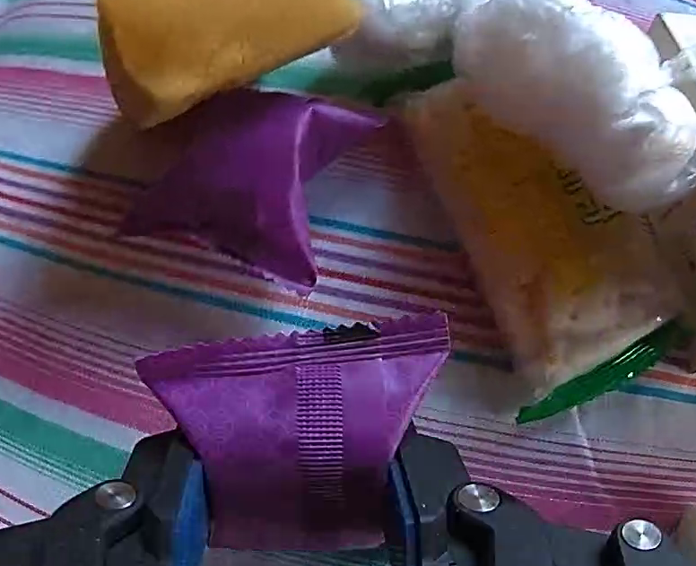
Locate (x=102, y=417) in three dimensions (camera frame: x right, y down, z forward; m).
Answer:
(-0.065, 0.037, 0.136)

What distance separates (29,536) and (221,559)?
0.202 feet

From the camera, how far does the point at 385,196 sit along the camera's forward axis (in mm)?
161

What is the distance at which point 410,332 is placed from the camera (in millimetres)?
100

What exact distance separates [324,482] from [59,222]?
120 millimetres

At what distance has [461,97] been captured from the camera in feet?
0.50

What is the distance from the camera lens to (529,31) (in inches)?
4.82

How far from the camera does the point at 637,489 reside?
0.13 m

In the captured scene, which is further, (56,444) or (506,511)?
(56,444)

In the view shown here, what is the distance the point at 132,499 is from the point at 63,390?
74 millimetres

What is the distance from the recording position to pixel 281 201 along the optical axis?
0.419 feet

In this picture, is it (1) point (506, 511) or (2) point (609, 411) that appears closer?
(1) point (506, 511)

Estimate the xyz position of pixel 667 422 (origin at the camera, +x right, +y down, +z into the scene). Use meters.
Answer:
(0.093, 0.041, 0.137)

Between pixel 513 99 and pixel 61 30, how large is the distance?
0.586 feet

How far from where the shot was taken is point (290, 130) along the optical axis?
13.1 cm

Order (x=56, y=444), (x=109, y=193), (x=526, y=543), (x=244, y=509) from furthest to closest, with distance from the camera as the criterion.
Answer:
(x=109, y=193), (x=56, y=444), (x=244, y=509), (x=526, y=543)

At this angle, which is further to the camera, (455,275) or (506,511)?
(455,275)

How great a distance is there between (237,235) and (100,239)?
0.05 metres

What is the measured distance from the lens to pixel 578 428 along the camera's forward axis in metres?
0.14

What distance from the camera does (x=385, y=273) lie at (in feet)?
0.50

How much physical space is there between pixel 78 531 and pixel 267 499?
35mm

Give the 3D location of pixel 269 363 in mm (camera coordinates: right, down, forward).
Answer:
(-14, 14, 96)

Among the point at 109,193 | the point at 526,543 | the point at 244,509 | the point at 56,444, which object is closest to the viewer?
the point at 526,543
